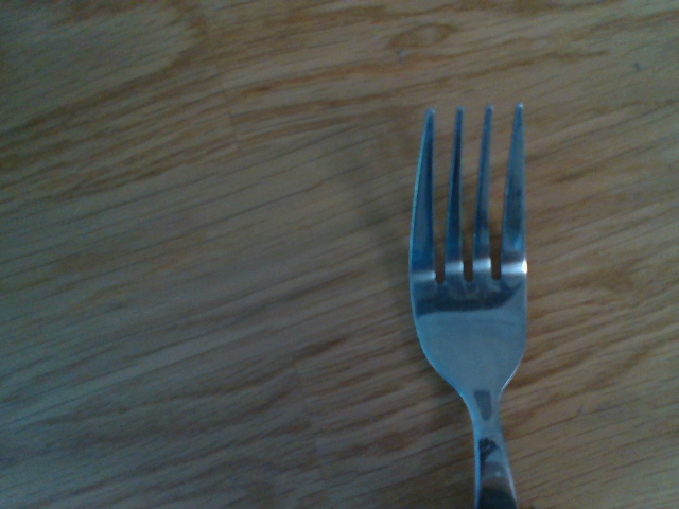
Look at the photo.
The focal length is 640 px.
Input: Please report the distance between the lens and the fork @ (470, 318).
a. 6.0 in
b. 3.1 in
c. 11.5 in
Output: a
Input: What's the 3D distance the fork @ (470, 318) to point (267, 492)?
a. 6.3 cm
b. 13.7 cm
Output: a
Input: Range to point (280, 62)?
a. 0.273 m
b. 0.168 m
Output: b
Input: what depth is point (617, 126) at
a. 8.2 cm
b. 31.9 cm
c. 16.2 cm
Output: c
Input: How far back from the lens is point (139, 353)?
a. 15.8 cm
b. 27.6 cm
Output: a
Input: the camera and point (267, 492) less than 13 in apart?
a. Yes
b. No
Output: a
